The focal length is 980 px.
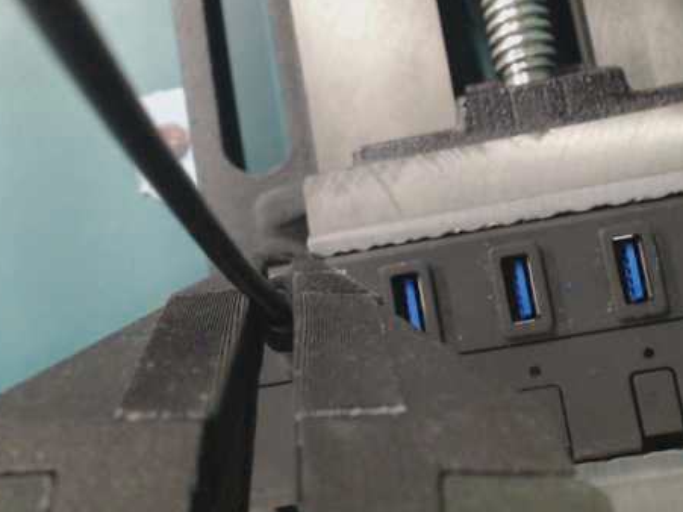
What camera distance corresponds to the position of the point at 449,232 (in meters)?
0.190

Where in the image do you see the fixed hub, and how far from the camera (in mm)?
[589,320], 183 mm

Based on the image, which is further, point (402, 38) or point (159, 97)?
point (159, 97)

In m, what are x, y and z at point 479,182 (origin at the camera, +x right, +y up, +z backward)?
(0.026, 0.014, -0.190)

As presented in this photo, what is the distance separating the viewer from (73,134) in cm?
25.9

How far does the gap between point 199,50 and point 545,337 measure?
0.394 feet

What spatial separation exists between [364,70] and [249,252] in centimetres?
5.2

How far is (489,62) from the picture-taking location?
0.800 ft

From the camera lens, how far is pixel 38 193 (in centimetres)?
25.7

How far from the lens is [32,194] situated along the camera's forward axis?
0.257m

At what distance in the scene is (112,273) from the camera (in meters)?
0.252

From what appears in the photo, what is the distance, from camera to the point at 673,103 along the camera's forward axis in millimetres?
189

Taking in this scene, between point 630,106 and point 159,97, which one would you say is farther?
point 159,97

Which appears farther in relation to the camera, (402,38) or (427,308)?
(402,38)

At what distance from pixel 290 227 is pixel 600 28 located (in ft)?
0.272

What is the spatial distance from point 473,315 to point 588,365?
0.023 m

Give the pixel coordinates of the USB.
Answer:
[274,323]

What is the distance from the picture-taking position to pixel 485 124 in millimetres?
197

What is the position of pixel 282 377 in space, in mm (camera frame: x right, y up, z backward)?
(-12, -24, -191)
